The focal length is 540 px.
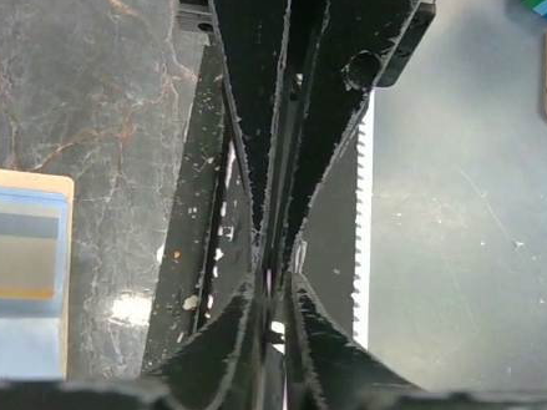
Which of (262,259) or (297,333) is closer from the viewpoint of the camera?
(297,333)

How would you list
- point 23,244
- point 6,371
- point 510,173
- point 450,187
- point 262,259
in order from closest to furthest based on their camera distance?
point 262,259 → point 6,371 → point 23,244 → point 450,187 → point 510,173

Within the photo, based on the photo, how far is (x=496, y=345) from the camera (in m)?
0.46

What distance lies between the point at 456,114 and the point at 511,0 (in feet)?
0.80

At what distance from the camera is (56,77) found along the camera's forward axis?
0.36 m

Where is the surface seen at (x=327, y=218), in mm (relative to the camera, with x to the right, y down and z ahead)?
(42, 11, 417)

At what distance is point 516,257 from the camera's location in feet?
1.67

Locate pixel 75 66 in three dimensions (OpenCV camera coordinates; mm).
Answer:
(-133, -93, 365)

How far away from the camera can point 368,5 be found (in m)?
0.11

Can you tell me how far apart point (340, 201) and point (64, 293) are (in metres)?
0.22

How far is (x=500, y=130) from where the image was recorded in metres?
0.57

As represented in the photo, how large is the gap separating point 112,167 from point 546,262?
0.42 metres

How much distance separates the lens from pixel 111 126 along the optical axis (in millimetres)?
363

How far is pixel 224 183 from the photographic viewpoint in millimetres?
391

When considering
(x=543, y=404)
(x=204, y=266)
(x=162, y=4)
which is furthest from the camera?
(x=162, y=4)

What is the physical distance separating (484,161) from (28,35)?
1.376 feet

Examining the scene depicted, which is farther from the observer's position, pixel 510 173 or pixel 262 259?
pixel 510 173

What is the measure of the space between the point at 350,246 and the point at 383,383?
35.0 cm

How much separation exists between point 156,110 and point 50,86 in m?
0.07

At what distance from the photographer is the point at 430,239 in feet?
1.52

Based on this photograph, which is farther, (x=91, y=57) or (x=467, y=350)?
(x=467, y=350)

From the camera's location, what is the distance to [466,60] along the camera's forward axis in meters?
0.58

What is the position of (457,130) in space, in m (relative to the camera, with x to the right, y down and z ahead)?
(0.183, -0.074, 0.535)
